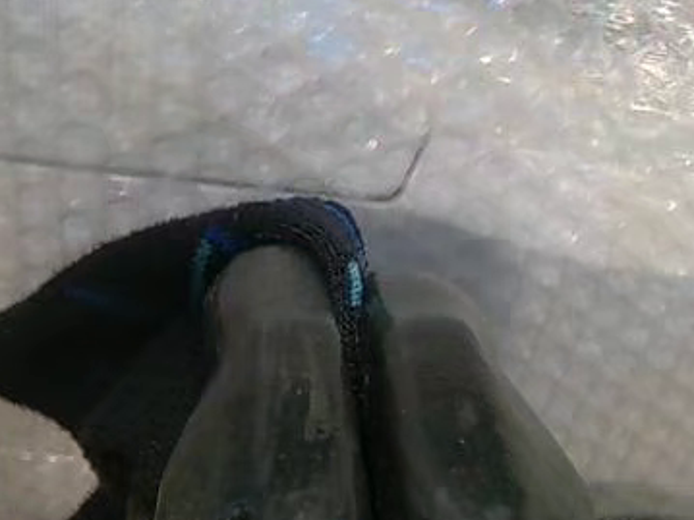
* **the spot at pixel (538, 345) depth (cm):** 18.5
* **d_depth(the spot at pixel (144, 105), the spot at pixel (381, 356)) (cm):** 6.7
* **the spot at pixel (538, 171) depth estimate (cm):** 15.8
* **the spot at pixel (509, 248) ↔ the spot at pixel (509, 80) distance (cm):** 3.5
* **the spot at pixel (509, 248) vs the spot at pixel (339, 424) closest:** spot at pixel (339, 424)
